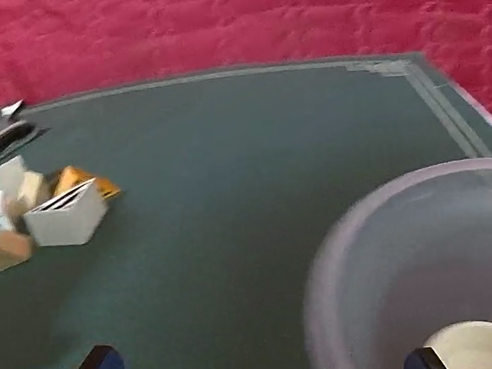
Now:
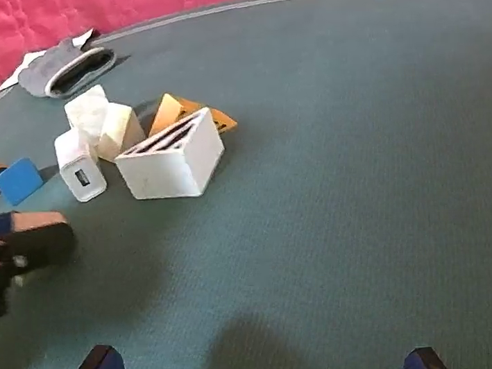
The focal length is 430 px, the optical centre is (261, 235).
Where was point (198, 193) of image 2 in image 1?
[84, 242]
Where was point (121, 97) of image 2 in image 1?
[36, 166]
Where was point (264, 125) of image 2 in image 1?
[146, 192]
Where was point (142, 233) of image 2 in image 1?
[42, 270]
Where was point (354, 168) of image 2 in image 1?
[195, 223]
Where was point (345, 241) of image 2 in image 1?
[177, 273]
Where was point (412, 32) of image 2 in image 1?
[275, 112]
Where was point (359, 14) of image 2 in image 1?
[237, 97]
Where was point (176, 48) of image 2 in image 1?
[86, 124]
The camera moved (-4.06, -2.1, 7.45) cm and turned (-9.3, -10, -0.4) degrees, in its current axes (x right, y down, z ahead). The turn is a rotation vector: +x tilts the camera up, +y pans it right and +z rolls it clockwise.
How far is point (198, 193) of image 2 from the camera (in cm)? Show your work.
Match in image 1: (84, 242)
Lens distortion: too large to triangulate
Estimated depth ~ 22.0 cm
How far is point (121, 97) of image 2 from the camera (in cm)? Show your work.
Match in image 1: (36, 166)
Lens distortion: too large to triangulate
Estimated depth ~ 35.2 cm
